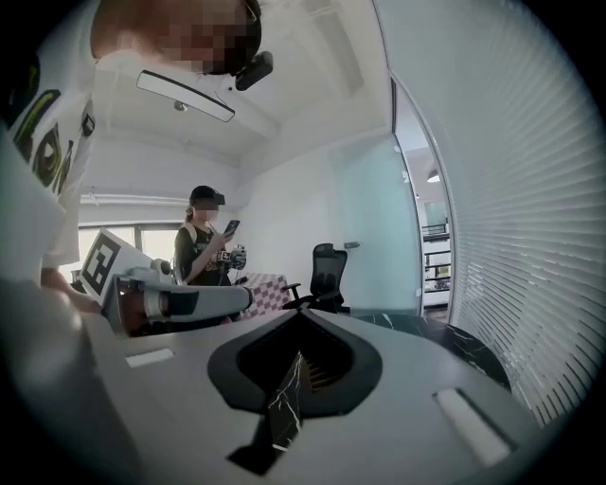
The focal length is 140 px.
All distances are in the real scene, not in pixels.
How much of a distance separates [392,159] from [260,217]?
2266 millimetres

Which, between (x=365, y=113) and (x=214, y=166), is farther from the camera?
(x=214, y=166)

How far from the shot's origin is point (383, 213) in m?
1.59

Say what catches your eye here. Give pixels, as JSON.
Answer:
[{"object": "person", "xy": [204, 248]}]

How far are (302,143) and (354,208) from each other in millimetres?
1403

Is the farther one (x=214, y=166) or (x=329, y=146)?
(x=214, y=166)

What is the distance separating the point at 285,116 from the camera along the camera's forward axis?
2.15 metres

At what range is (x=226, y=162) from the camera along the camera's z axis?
272.2cm

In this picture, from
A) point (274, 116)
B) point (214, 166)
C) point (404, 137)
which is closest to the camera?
point (404, 137)

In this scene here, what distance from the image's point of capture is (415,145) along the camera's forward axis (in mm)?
1425

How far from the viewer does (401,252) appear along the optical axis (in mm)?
1535

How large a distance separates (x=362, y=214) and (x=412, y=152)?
121.8cm

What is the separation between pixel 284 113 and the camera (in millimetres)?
2085

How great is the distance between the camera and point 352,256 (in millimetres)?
1804

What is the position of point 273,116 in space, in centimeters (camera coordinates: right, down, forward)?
(-55.2, -226.5, 210.5)

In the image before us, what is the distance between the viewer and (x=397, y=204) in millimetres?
1507

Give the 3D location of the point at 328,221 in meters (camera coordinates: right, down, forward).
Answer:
(0.337, -0.258, 1.930)

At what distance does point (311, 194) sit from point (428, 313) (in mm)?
2340
